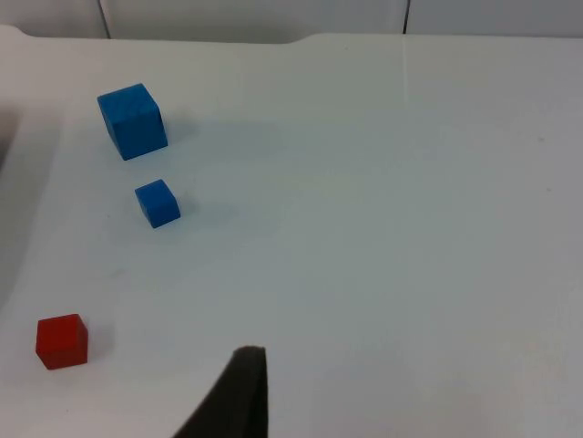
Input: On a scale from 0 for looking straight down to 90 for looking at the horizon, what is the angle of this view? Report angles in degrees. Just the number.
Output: 42
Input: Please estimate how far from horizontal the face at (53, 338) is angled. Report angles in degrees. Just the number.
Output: 3
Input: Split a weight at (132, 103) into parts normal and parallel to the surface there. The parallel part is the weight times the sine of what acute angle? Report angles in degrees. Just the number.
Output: 1
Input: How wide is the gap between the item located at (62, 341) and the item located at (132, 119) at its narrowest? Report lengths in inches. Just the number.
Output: 7.9
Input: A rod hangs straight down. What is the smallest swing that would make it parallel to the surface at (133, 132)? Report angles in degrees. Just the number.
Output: 7
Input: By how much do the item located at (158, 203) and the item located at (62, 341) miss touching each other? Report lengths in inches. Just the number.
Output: 4.6
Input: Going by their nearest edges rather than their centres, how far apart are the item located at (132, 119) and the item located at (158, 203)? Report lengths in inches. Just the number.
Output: 2.8
